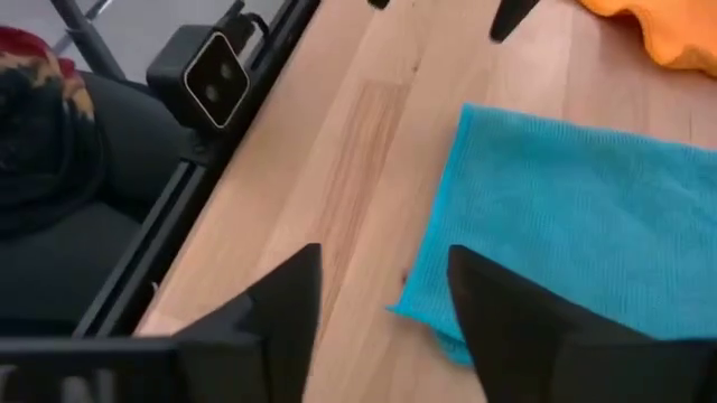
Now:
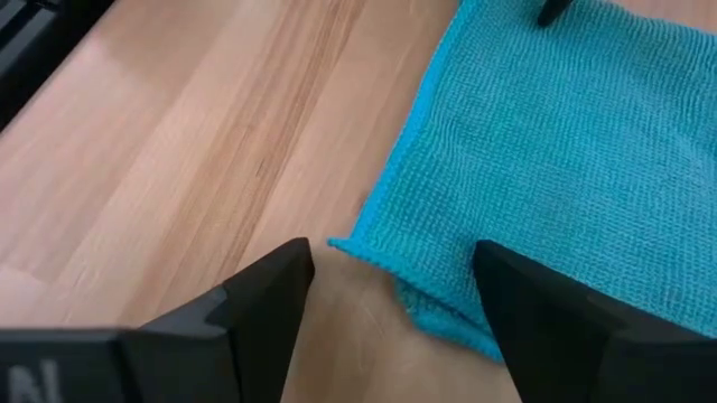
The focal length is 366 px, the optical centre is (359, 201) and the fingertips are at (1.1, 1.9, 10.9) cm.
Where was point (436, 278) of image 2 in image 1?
[456, 325]
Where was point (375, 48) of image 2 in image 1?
[402, 173]
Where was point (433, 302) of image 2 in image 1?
[458, 344]
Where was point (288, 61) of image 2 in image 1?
[347, 184]
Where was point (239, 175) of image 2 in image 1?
[323, 265]
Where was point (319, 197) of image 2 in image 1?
[373, 279]
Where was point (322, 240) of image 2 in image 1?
[377, 307]
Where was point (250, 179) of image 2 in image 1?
[330, 268]
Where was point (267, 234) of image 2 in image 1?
[341, 307]
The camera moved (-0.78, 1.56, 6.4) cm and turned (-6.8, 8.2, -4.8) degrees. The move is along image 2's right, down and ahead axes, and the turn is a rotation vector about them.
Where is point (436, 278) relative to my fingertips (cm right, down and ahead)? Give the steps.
Same point in image 1: (456, 325)
Lens distortion: small
Corrected for the turn = (456, 325) rotated by (6.8, -8.2, 4.8) degrees = (391, 281)
Disparity in x = 391 - 436 = -45 px
Pixels from centre = 391 - 359 = 32 px
Depth = (focal length * move right - pixels from centre * move ahead) / disparity = (366 * (-0.78) - 32 * 6.4) / (-45) = (-285.48 - 204.8) / (-45) = -490.28 / (-45) = 10.9 cm
Right of the camera = (x - centre x) * depth / focal length = (436 - 359) * 10.9 / 366 = 2.3 cm
Down from the camera = (y - centre y) * depth / focal length = (278 - 201) * 10.9 / 366 = 2.3 cm
Offset = (right, down, depth) - fingertips = (2.3, 2.3, 10.9) - (1.1, 1.9, 10.9) = (1.2, 0.4, 0.0) cm
Between the fingers? yes
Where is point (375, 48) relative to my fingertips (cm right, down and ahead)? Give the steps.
Same point in image 1: (402, 173)
Lens distortion: small
Corrected for the turn = (402, 173) rotated by (6.8, -8.2, 4.8) degrees = (354, 131)
Disparity in y = 131 - 48 = 83 px
Pixels from centre = 131 - 201 = -70 px
Depth = (focal length * move down - pixels from centre * move ahead) / disparity = (366 * 1.56 - (-70) * 6.4) / 83 = (570.96 - (-448)) / 83 = 1018.96 / 83 = 12.3 cm
Right of the camera = (x - centre x) * depth / focal length = (375 - 359) * 12.3 / 366 = 0.5 cm
Down from the camera = (y - centre y) * depth / focal length = (48 - 201) * 12.3 / 366 = -5.1 cm
Offset = (right, down, depth) - fingertips = (0.5, -5.1, 12.3) - (1.1, 1.9, 10.9) = (-0.6, -7.0, 1.4) cm
Between the fingers? no
